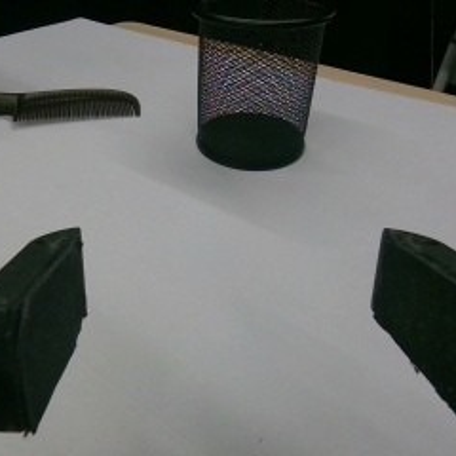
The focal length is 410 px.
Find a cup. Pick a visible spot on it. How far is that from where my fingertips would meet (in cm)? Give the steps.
Where the fingertips would meet: pixel (225, 251), depth ≈ 11.2 cm
Cup: pixel (259, 33), depth ≈ 23.3 cm
Ahead = object depth - fingertip depth = 23.3 - 11.2 = 12.1 cm
Right of the fingertips ≈ 2.9 cm
Down from the fingertips ≈ -11.6 cm
Total distance = √(ahead² + right² + down²) = √(12.1² + 2.9² + (-11.6)²) = 17.0 cm
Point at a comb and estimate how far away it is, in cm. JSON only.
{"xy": [76, 103], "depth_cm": 35.2}
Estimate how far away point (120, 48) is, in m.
0.503
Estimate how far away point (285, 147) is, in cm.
28.8
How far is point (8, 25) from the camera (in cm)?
130.8
